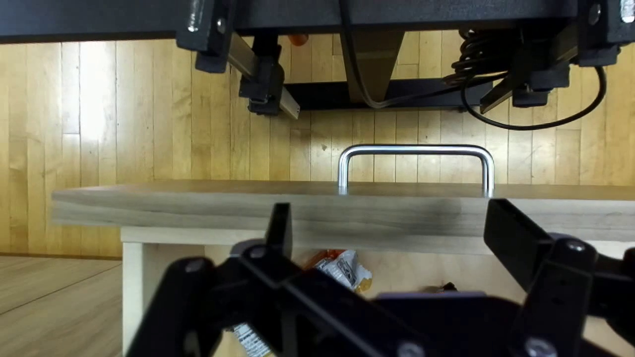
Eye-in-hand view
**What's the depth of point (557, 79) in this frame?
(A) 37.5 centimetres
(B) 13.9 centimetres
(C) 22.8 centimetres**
C

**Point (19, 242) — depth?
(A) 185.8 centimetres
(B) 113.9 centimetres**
B

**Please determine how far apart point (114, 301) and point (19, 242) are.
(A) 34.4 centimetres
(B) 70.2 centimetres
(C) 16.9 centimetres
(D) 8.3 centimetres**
B

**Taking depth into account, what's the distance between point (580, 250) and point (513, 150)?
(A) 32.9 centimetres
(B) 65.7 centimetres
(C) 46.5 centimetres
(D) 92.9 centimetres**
D

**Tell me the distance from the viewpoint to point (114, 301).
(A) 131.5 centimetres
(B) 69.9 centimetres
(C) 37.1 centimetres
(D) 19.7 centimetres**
B

